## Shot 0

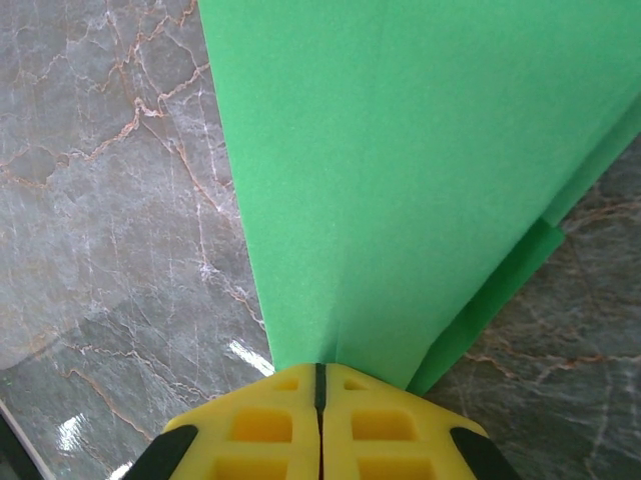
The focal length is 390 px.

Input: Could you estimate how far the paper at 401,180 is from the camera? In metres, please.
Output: 0.073
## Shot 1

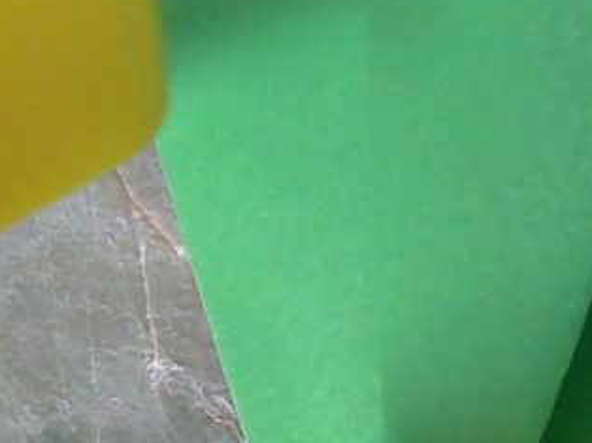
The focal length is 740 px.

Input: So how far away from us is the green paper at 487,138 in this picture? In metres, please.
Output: 0.074
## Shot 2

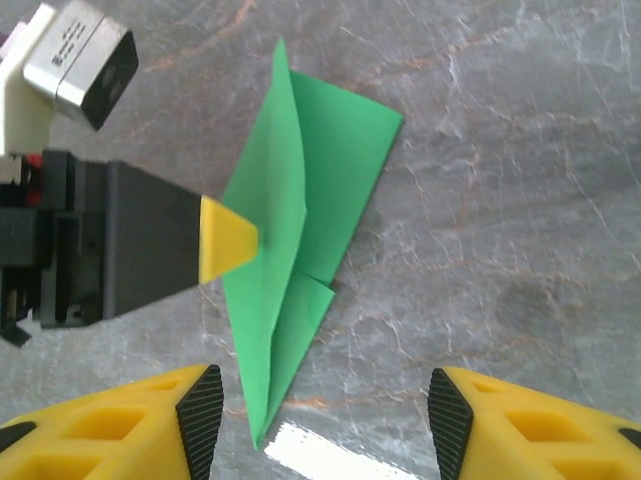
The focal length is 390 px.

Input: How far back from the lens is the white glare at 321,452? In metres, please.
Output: 0.196
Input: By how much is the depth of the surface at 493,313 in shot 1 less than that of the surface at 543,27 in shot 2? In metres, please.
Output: 0.102
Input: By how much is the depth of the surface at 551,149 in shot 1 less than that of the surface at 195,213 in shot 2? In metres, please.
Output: 0.087
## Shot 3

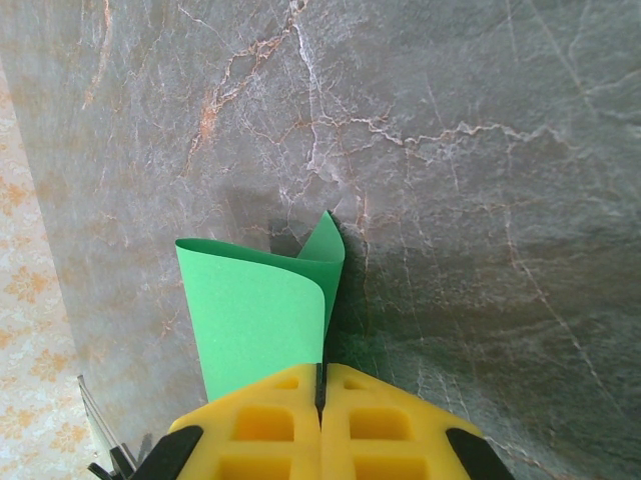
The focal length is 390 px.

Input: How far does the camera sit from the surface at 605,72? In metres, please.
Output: 0.060
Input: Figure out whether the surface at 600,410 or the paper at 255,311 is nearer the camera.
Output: surface at 600,410
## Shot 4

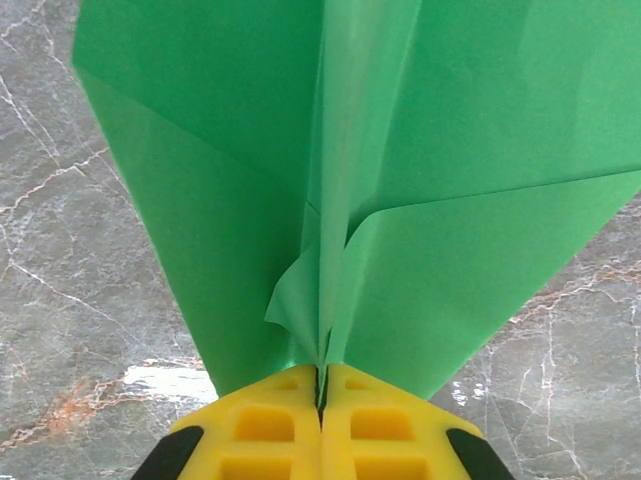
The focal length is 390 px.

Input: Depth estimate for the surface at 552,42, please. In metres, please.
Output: 0.080
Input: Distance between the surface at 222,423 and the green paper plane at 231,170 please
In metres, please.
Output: 0.052
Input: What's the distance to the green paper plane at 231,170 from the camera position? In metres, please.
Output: 0.088
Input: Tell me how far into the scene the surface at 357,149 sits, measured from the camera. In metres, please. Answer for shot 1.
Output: 0.085
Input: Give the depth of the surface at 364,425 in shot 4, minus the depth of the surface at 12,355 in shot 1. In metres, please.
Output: -0.075
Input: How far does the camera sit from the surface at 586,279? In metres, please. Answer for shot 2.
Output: 0.156
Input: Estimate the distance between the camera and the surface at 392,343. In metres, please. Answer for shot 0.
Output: 0.081
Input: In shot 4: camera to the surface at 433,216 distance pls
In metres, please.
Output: 0.091
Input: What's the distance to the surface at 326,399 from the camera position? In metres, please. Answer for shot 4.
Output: 0.073
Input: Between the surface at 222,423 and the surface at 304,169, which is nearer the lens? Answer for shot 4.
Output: surface at 222,423
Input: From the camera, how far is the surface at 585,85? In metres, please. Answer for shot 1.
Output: 0.067
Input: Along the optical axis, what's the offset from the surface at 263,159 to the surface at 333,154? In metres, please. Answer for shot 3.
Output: -0.024
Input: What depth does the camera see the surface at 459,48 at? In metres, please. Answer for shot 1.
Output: 0.074
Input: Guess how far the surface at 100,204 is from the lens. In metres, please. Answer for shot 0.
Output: 0.143
